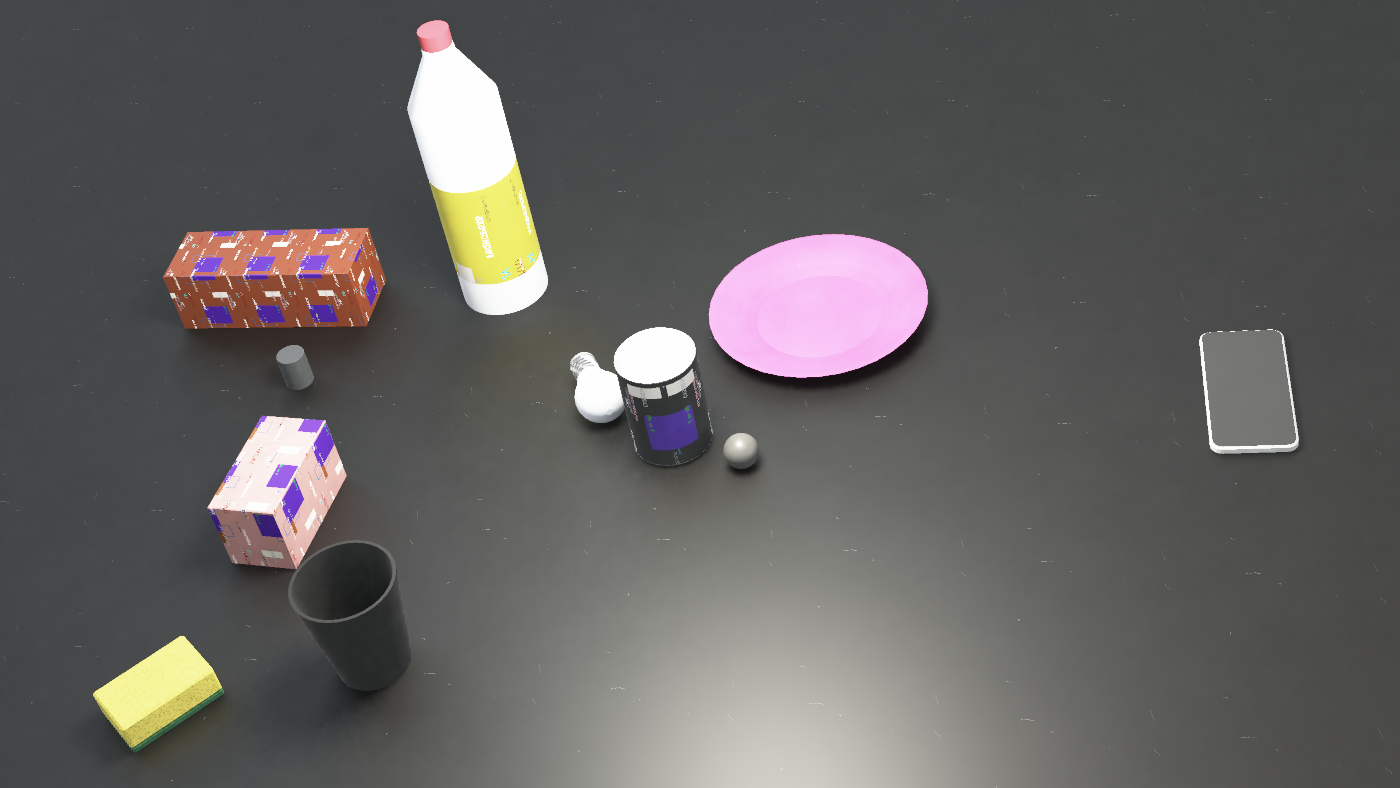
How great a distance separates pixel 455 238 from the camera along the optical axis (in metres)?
1.962

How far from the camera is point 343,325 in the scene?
2039mm

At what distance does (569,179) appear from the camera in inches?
85.48

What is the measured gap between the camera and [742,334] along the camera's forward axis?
1918 mm

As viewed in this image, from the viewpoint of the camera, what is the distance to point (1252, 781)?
57.92 inches

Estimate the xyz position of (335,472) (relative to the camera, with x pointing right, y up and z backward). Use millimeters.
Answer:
(-339, -73, -1850)

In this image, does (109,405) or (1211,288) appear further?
(109,405)

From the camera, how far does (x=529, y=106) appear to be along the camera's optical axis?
229.0 centimetres

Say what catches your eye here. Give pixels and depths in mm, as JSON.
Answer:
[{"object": "cup", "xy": [345, 592], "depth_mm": 1684}, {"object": "bottle", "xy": [474, 178], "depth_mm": 1903}]

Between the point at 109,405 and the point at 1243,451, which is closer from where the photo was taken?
the point at 1243,451

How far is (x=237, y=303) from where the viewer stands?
80.39 inches

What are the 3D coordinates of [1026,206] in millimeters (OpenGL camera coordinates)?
(330, 190, -2013)

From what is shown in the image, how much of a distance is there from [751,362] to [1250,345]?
456mm

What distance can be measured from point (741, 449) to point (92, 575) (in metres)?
0.608

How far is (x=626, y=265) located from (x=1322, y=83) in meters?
0.755

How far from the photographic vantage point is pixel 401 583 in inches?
69.21

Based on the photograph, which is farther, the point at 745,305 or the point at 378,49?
the point at 378,49

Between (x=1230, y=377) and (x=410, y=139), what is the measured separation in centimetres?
98.8
